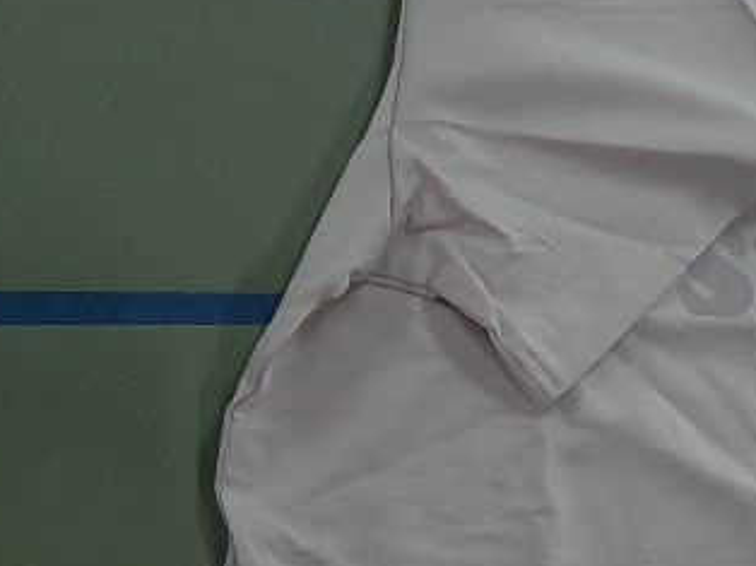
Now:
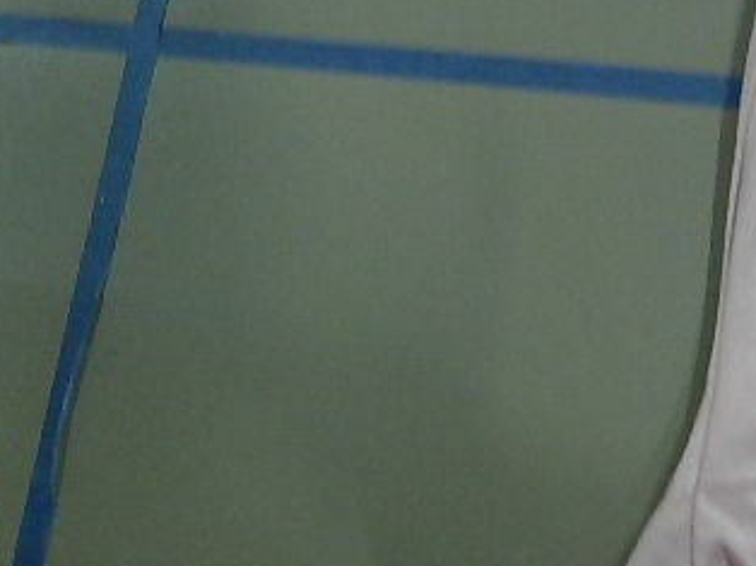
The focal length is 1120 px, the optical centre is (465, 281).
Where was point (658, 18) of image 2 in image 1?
[202, 234]
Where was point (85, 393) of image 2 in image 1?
out of view
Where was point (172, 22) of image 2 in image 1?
out of view
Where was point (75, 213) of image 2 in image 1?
out of view
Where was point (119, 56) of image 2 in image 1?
out of view
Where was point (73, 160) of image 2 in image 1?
out of view
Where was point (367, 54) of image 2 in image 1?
out of view
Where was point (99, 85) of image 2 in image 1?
out of view
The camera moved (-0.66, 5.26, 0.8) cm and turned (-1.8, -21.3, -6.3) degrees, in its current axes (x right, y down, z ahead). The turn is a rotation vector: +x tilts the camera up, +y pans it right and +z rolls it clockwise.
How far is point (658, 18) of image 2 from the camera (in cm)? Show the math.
Same point in image 1: (202, 234)
Lens distortion: small
With the camera's turn undone = (202, 234) rotated by (1.8, 21.3, 6.3) degrees = (632, 194)
Shift in y = 194 - 18 = 176 px
Pixels from centre = 194 - 281 = -87 px
Depth = (focal length * move down - pixels from centre * move ahead) / shift = (1120 * 5.26 - (-87) * 0.8) / 176 = (5891.2 - (-69.6)) / 176 = 5960.8 / 176 = 33.9 cm
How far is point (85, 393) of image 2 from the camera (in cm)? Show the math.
Same point in image 1: out of view, so can't triangulate
Depth by eye: about 33.7 cm
